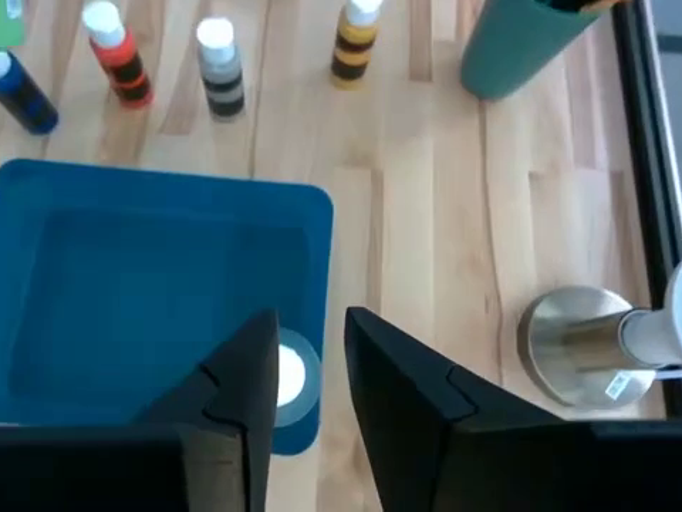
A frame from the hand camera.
<question>Going to the small red bottle located at (x=114, y=44) and then back again, does the gripper move leftward first, in the camera's view?
a. yes
b. no</question>
<answer>a</answer>
<question>Suppose someone exchanges the positions of the dark teal bottle located at (x=524, y=30) and the small red bottle located at (x=114, y=44); where would the small red bottle located at (x=114, y=44) sit relative to the dark teal bottle located at (x=524, y=30) in the photo, left or right?
a. left
b. right</question>
<answer>b</answer>
